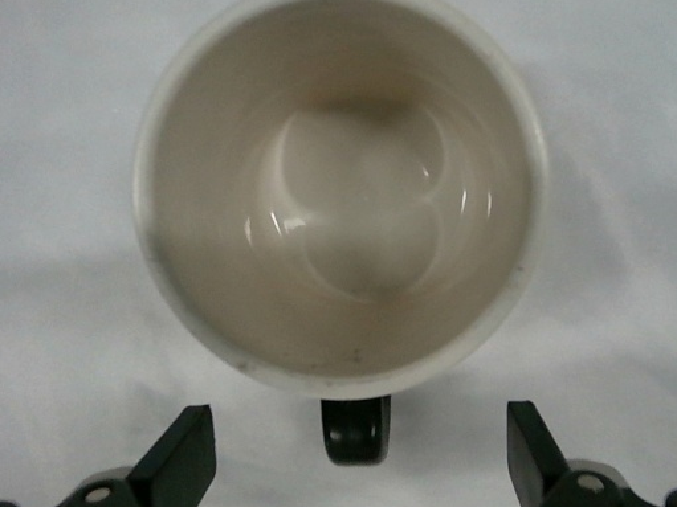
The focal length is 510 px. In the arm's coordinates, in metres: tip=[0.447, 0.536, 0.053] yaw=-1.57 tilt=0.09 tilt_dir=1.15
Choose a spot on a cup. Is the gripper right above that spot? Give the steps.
Cup: pixel (341, 175)
Going straight down, the gripper lands at: (361, 413)
Error right in the image ≈ -0.010 m
Error up in the image ≈ 0.077 m
Image right, in the arm's axes = (cos(yaw), sin(yaw)) = (cos(-1.57), sin(-1.57)) = (0.001, -1.000)
Image up, in the arm's axes = (-sin(yaw), cos(yaw)) = (1.000, 0.001)
Move = error right · image right + error up · image up = -0.010 · (0.001, -1.000) + 0.077 · (1.000, 0.001) = (0.077, 0.010) m
New position = tip + move = (0.447, 0.536) + (0.077, 0.010) = (0.524, 0.546) m
Length of the move = √(0.077² + 0.010²) = 0.078 m
Lined up (within 0.02 m)? 0.078 ≥ 0.02, so no
